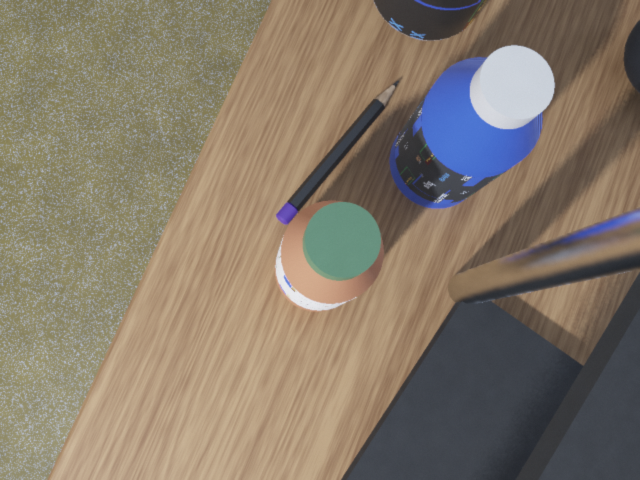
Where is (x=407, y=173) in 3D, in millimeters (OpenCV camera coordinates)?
(45, -34, 374)

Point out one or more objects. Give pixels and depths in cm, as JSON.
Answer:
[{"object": "bottle", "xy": [472, 126], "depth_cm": 30.1}]

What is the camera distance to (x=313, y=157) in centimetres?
39.9

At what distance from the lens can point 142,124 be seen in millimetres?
1223

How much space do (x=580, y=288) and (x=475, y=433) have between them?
10.1 cm

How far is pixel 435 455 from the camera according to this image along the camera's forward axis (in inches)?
14.53

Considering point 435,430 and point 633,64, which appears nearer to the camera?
point 435,430

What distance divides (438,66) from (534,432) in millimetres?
206

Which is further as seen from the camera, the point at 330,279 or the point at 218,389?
the point at 218,389

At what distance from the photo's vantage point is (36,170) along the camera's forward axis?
46.98 inches

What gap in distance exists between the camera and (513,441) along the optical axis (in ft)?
1.228

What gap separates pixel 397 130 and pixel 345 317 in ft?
0.355

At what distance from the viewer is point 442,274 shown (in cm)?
39.6

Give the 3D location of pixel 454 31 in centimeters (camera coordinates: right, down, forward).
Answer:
(7.5, -11.6, 40.5)

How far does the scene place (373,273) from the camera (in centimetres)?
31.0

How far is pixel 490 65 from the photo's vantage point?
0.284 metres

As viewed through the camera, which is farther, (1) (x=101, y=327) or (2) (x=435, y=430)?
(1) (x=101, y=327)

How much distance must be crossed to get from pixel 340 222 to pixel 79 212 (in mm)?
990
